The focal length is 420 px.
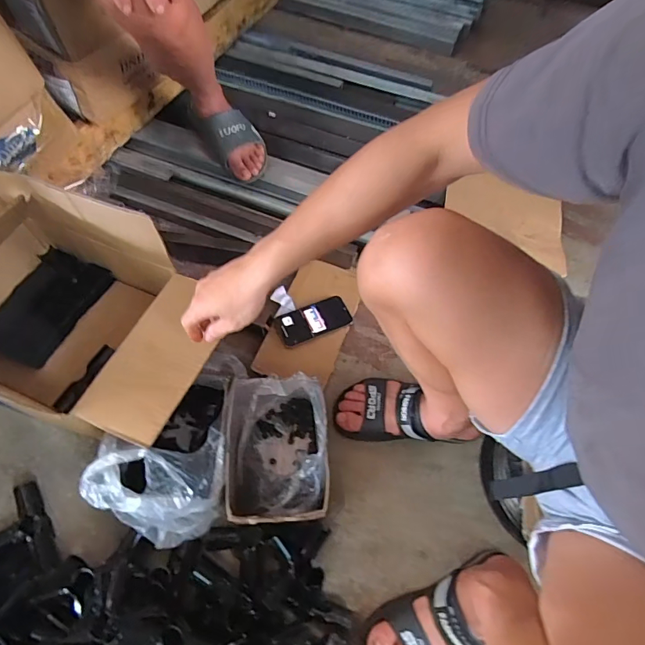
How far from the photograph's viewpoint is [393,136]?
0.401 meters

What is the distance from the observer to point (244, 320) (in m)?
0.510

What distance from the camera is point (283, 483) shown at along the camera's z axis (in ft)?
2.137

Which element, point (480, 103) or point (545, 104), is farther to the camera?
point (480, 103)

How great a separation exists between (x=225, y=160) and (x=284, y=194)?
13.8 cm

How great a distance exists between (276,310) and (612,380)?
58.3cm

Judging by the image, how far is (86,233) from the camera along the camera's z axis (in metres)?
0.718

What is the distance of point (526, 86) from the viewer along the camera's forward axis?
314mm

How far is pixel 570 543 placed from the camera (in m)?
0.447

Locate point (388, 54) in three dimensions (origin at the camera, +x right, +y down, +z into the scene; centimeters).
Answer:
(20.2, -82.4, 130.0)

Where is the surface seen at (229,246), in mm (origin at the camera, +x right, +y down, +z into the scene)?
(-193, -157, 873)

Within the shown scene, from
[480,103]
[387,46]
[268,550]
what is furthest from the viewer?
[387,46]

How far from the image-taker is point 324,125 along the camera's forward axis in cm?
104.1

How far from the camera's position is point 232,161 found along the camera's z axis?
33.57 inches

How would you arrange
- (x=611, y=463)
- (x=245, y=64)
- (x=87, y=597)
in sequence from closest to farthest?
1. (x=611, y=463)
2. (x=87, y=597)
3. (x=245, y=64)

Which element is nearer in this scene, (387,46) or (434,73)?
(434,73)

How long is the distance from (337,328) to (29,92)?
650 mm

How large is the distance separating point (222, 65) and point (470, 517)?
1.168 m

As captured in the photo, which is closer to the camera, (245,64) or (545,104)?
(545,104)

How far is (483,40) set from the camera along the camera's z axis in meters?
1.298

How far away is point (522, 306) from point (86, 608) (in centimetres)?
63.5

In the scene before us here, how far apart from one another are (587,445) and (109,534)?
65.2 centimetres

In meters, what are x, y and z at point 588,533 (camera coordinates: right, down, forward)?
(0.277, 0.220, 0.448)
